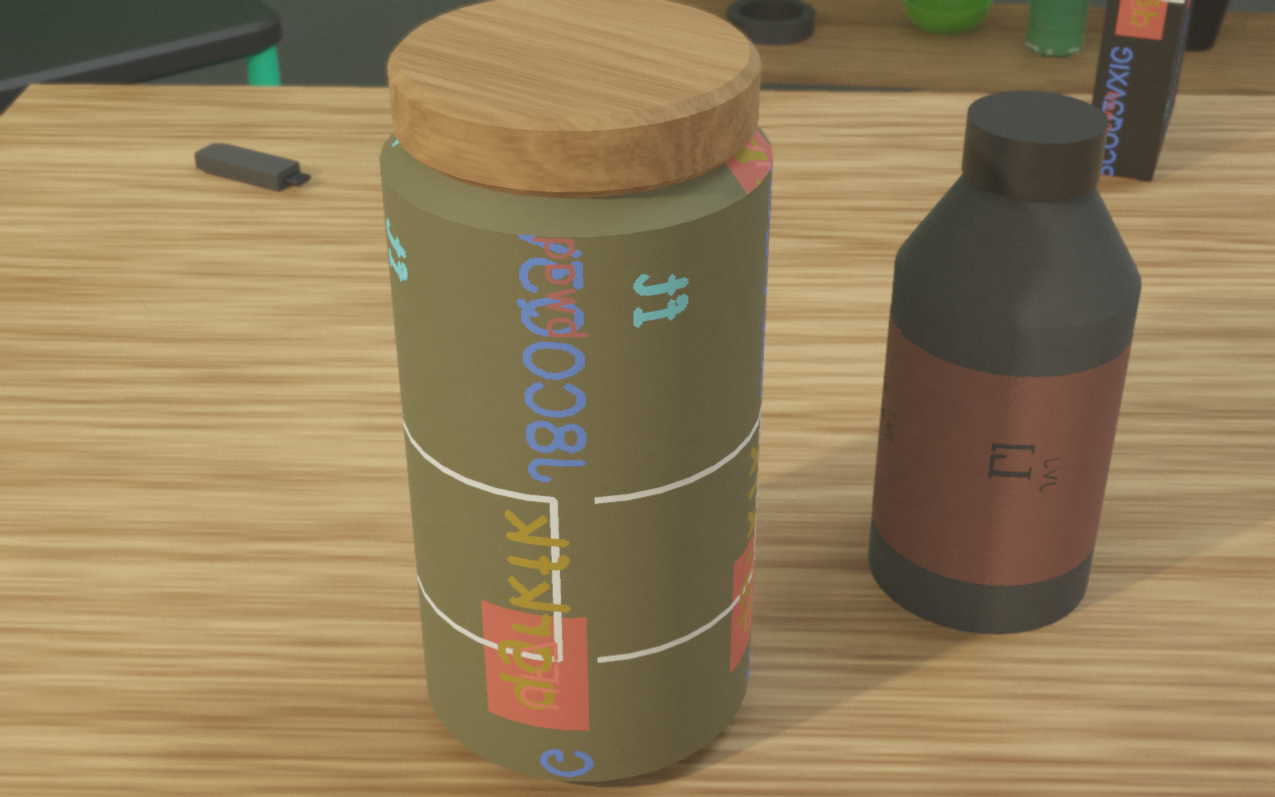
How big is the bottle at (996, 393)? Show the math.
Real span ≈ 12.8 cm
Opposite edges: (956, 629), (1049, 93)
Span in pixels = √((1049 − 956)² + (629 − 93)²) = 544 px
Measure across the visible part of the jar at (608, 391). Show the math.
Real span ≈ 7.0 cm
Opposite edges: (400, 391), (761, 391)
Span in pixels = 761 − 400 = 361 px
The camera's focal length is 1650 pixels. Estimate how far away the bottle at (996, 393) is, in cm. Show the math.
Distance = focal length × real span / span in pixels = 1650 × 12.8 / 544 = 38.8 cm
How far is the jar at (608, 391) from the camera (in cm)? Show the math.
Distance = focal length × real span / span in pixels = 1650 × 7.0 / 361 = 32.0 cm
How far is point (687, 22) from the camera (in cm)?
31.2
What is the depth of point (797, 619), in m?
0.401
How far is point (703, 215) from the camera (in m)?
0.286
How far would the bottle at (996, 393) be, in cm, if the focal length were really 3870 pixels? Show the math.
Distance = focal length × real span / span in pixels = 3870 × 12.8 / 544 = 91.1 cm
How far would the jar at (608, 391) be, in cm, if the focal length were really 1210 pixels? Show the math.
Distance = focal length × real span / span in pixels = 1210 × 7.0 / 361 = 23.5 cm
